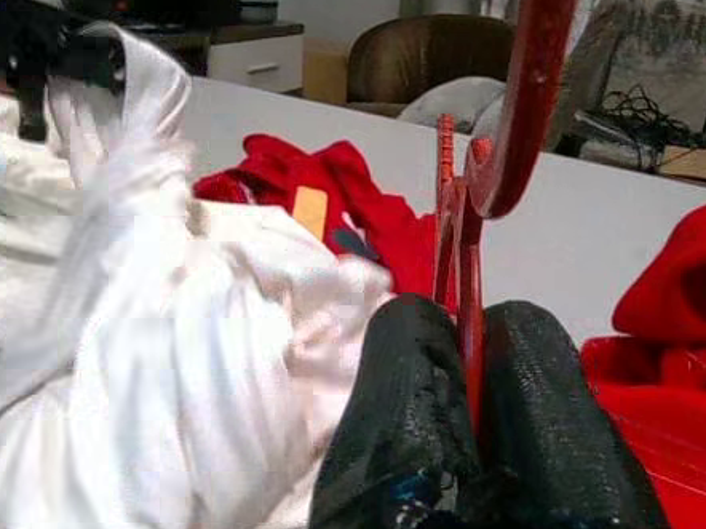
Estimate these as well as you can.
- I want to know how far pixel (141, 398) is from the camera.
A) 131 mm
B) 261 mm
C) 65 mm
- B) 261 mm
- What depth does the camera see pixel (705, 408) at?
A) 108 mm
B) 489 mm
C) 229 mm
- C) 229 mm
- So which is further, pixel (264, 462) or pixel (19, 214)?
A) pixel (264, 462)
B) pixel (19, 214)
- B) pixel (19, 214)
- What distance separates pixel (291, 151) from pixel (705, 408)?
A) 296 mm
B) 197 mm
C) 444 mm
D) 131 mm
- C) 444 mm
